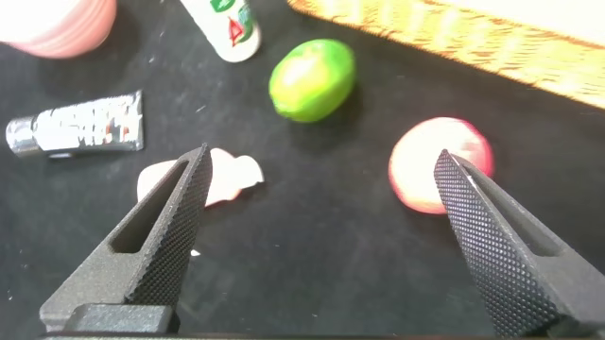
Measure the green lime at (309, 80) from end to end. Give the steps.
True size ≈ 7.4 cm
Edge pixels: (269, 80), (354, 80)
Size in the image = 354 − 269 = 85 px
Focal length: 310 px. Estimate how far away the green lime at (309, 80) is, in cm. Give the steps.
Depth = focal length × true size ÷ size in the image = 310 × 7.4 ÷ 85 = 27.0 cm
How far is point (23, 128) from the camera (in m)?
0.312
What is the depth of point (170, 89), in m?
0.348
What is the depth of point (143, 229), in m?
0.090
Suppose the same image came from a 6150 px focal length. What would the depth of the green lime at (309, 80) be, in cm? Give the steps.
Depth = focal length × true size ÷ size in the image = 6150 × 7.4 ÷ 85 = 535.4 cm
